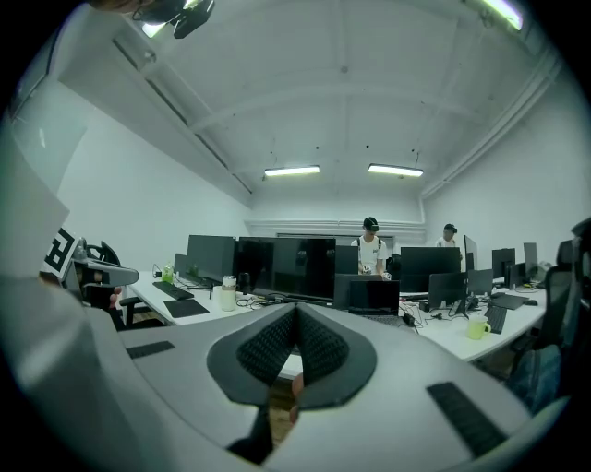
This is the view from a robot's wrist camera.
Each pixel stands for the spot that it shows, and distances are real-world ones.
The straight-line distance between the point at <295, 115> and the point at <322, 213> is 2556 millimetres.
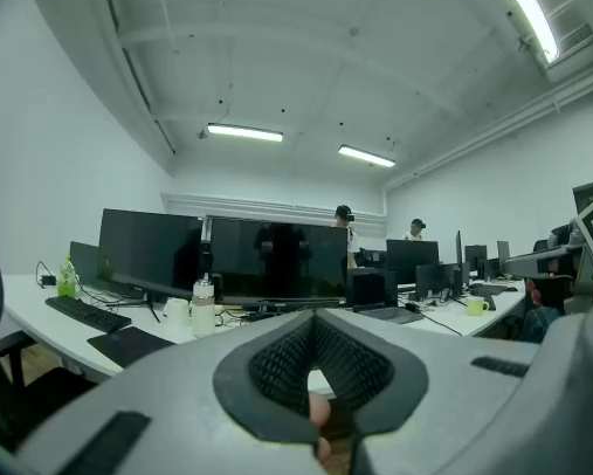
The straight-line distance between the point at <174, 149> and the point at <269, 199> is 2619 millimetres.
